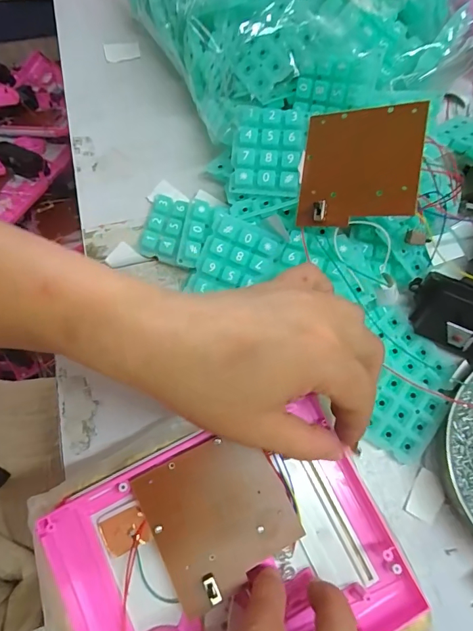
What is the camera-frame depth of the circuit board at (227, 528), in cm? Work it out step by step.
Edges: (174, 456), (240, 585)
True size parallel to the image plane ≈ 7.8 cm
Size in pixels = √((240 − 174)² + (585 − 456)²) = 145 px
Focal length ≈ 410 px
Distance = focal length × true size ÷ size in pixels = 410 × 7.8 ÷ 145 = 22.1 cm
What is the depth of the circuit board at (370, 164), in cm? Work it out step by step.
Edges: (302, 164), (421, 164)
True size parallel to the image plane ≈ 7.4 cm
Size in pixels = 421 − 302 = 119 px
Distance = focal length × true size ÷ size in pixels = 410 × 7.4 ÷ 119 = 25.5 cm
